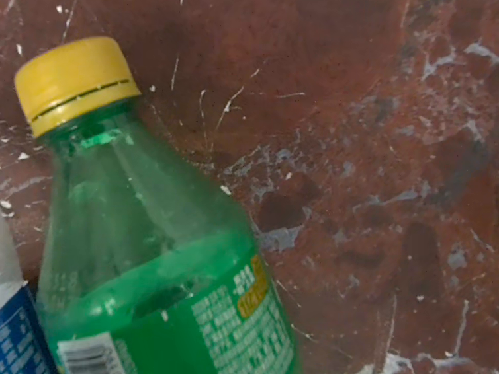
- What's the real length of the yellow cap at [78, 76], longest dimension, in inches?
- It measures roughly 1.1 in.
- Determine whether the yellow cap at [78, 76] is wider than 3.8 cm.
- No
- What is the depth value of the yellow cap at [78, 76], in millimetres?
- Estimated at 111 mm.
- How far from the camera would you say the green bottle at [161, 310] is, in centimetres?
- Estimated at 9.7 cm.
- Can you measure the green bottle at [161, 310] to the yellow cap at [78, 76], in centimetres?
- ~5.6 cm
